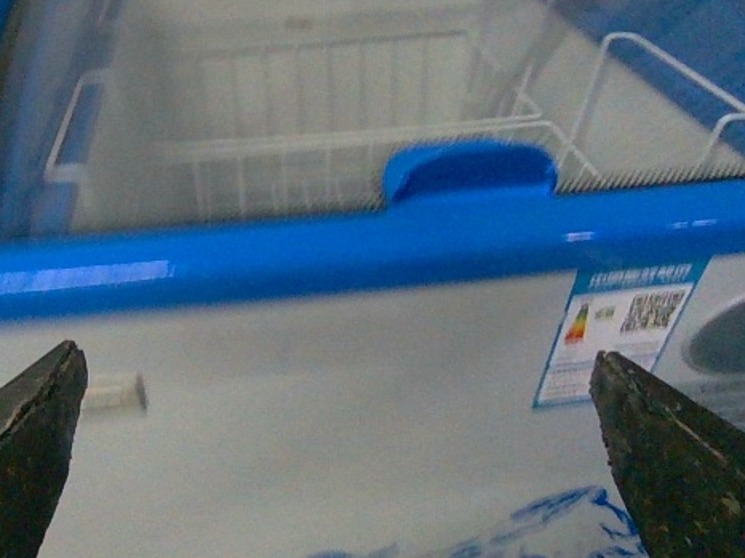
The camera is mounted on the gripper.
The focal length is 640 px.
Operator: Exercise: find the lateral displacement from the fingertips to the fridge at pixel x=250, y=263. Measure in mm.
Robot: Left: 21mm
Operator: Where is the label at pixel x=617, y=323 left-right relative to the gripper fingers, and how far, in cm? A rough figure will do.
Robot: Right: 16cm
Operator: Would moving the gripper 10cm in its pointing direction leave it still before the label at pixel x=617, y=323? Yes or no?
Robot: Yes
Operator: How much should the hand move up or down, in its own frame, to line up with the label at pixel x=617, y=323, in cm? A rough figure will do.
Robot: Down: 13cm
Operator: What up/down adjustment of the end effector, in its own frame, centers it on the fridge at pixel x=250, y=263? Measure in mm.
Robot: Down: 74mm
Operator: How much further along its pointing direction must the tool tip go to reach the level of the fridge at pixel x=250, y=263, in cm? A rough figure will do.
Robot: 15cm
